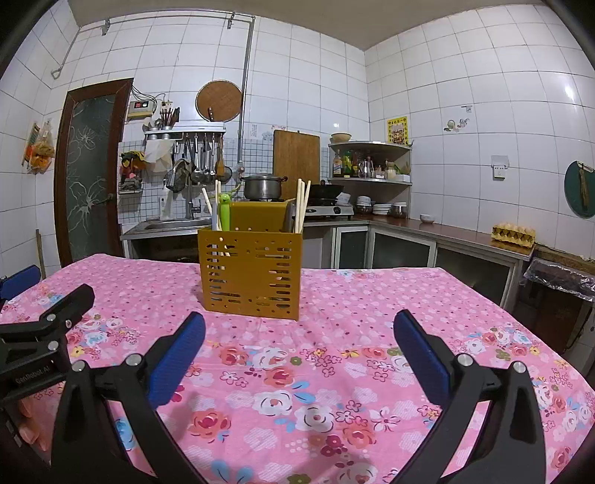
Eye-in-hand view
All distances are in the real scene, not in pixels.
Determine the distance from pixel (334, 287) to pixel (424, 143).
Approx. 1804 millimeters.
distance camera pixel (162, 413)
Approx. 137 millimeters.
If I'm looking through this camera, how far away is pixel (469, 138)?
Approx. 1218 millimeters.
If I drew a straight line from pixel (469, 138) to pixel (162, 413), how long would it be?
Approx. 2015 millimeters.
